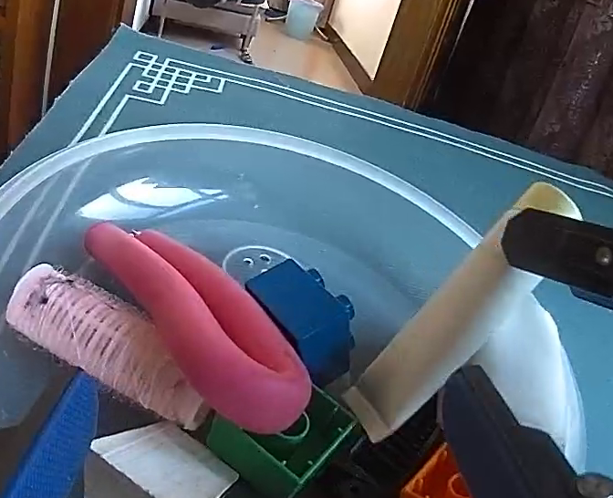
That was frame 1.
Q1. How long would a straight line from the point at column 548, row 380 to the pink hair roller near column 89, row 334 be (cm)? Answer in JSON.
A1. {"value_cm": 15.7}

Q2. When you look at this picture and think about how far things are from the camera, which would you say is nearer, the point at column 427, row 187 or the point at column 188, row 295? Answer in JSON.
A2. {"value": "point at column 188, row 295"}

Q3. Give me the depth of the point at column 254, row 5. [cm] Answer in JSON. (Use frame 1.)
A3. {"value_cm": 273.1}

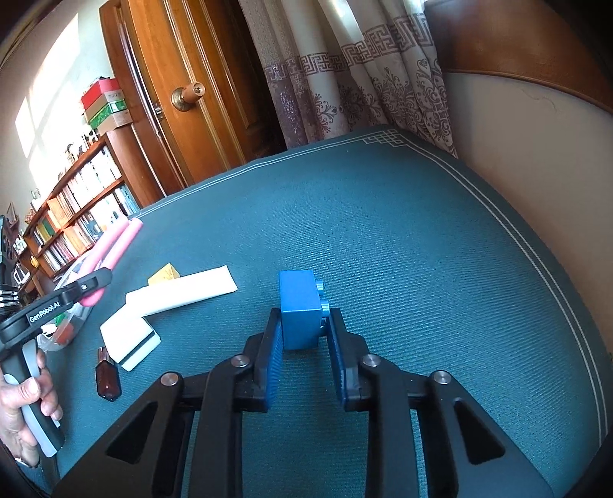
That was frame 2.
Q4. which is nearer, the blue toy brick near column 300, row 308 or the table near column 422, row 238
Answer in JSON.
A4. {"value": "blue toy brick"}

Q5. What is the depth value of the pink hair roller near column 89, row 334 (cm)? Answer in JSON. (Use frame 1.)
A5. {"value_cm": 15.5}

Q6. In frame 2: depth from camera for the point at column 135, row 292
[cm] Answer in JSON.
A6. {"value_cm": 16.5}

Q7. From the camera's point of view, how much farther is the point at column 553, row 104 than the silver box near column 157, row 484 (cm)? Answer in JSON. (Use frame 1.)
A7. {"value_cm": 58.8}

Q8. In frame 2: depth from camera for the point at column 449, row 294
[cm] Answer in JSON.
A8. {"value_cm": 13.0}

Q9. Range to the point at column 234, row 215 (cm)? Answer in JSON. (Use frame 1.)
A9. {"value_cm": 25.8}

